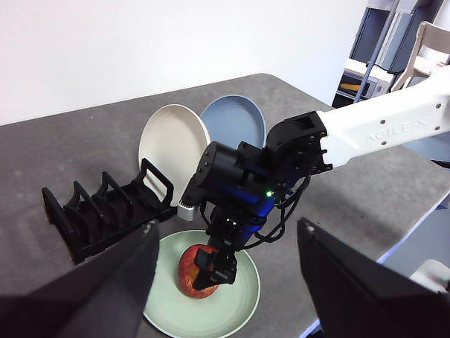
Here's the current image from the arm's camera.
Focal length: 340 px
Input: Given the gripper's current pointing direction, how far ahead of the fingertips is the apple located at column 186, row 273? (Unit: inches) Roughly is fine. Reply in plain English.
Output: The approach-axis offset between the TCP and the apple located at column 186, row 273 is 12 in.
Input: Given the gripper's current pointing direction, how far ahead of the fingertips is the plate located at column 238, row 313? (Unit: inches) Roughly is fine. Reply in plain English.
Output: The approach-axis offset between the TCP and the plate located at column 238, row 313 is 11 in.
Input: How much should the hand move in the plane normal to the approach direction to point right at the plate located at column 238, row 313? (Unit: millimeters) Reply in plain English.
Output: To center the plate located at column 238, row 313 on the tool axis, the gripper moves 15 mm to the right and 329 mm down.
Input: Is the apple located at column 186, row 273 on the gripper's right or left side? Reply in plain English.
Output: In this image, the apple located at column 186, row 273 sits on the gripper's left.
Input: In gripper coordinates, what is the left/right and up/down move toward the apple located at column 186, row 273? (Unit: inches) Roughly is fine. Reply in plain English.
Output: The sideways and vertical offset from the gripper's axis to the apple located at column 186, row 273 is 3 in to the left and 10 in down.
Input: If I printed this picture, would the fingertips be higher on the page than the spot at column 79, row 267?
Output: Yes.
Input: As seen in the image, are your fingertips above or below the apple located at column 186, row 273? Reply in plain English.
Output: The fingertips appear above the apple located at column 186, row 273 in the image.
